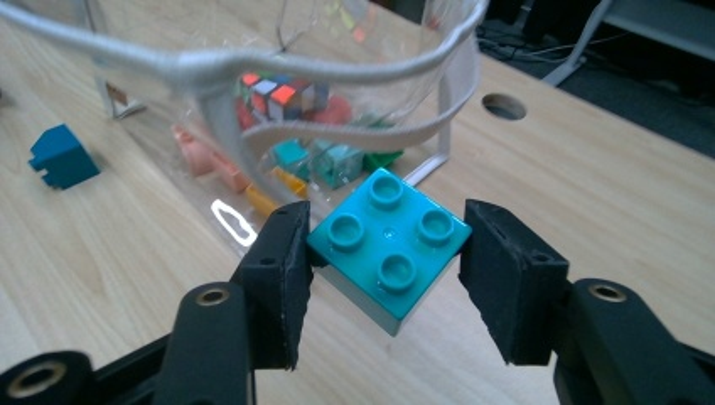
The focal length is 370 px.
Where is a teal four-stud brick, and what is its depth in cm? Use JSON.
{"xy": [388, 237], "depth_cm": 9.1}
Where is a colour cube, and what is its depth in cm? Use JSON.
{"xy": [282, 95], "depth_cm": 28.2}
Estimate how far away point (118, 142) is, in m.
0.32
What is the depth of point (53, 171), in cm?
26.5
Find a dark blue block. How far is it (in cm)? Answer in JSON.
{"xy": [61, 157], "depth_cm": 26.4}
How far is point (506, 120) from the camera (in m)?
0.39
